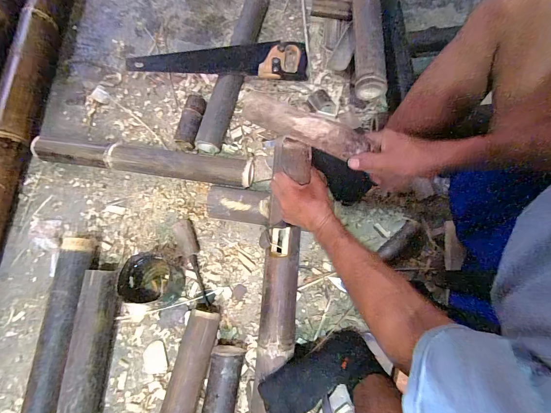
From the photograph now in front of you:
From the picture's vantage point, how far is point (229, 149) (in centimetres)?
74.6

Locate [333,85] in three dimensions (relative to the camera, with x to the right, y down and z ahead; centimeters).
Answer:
(15.9, -33.3, 79.7)

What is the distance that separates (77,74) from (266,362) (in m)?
0.91

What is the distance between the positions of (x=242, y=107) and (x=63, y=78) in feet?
1.70

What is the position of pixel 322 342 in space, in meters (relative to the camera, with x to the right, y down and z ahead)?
(0.099, 0.287, 0.611)

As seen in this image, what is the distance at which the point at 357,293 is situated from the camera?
38.3 centimetres

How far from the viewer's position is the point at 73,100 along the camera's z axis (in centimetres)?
79.6

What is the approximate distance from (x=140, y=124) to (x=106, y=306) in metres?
0.46

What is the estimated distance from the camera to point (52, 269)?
647 millimetres

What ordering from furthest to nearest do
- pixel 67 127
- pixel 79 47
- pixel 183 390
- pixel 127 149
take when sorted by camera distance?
pixel 79 47
pixel 67 127
pixel 127 149
pixel 183 390

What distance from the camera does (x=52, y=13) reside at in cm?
80.3

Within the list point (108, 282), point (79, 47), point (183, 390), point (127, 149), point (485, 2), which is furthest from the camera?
point (79, 47)

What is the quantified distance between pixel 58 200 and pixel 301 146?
630mm

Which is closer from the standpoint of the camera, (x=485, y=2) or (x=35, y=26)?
(x=485, y=2)

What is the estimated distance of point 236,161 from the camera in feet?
2.27

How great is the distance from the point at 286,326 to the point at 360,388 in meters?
0.17

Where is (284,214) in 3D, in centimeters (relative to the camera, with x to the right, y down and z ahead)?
(1.6, 1.5, 54.2)

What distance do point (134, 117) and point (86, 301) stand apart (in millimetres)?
468

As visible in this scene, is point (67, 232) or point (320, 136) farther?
point (67, 232)

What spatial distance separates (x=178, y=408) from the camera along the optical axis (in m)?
0.51

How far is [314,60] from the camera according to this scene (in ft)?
2.70

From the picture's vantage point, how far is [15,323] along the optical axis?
0.63 metres

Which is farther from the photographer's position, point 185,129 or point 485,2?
point 185,129
